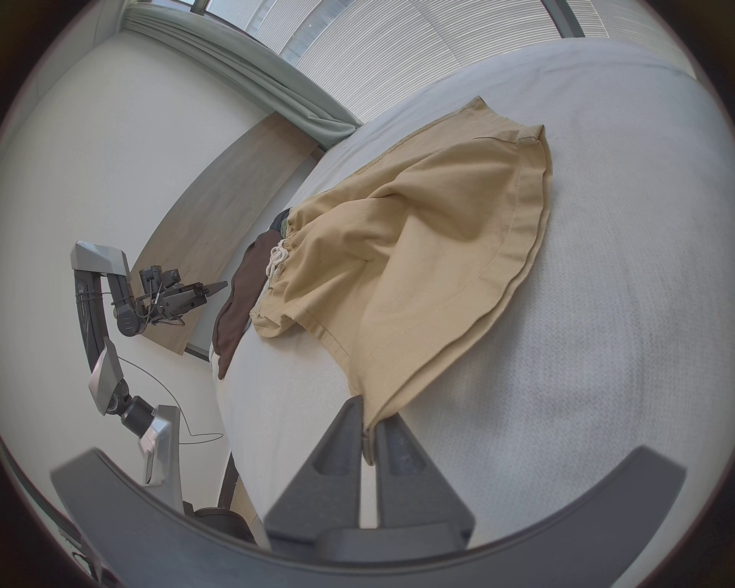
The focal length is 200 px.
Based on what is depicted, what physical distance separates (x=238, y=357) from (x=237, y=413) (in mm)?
138

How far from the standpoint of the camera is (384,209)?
0.175 metres

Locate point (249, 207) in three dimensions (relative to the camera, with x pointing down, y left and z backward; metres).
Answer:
(-0.456, 0.604, -0.893)

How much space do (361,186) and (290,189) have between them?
1057 millimetres

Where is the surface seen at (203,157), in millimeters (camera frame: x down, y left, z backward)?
(-731, 864, -729)

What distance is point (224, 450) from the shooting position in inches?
31.18

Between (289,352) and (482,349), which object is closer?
(482,349)

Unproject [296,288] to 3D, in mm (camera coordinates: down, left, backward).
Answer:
(-9, 91, -251)

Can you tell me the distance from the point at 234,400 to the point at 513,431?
41.3 centimetres

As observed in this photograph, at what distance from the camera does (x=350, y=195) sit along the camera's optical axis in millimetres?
231

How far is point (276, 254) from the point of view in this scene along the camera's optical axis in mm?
373

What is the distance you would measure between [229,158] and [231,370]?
108.7 centimetres

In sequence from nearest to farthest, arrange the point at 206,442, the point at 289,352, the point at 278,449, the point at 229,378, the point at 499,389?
the point at 499,389, the point at 278,449, the point at 289,352, the point at 229,378, the point at 206,442

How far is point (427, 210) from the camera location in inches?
5.36

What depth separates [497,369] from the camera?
0.083 meters

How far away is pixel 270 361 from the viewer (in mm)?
255

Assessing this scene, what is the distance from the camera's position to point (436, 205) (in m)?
0.126

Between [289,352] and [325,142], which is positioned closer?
[289,352]

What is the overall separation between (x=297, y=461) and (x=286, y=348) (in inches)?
5.34

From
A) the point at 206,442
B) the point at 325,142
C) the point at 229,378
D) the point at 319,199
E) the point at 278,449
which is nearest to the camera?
the point at 278,449

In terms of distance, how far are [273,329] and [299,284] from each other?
0.269 feet

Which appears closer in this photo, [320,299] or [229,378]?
[320,299]

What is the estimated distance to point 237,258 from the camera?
0.867m
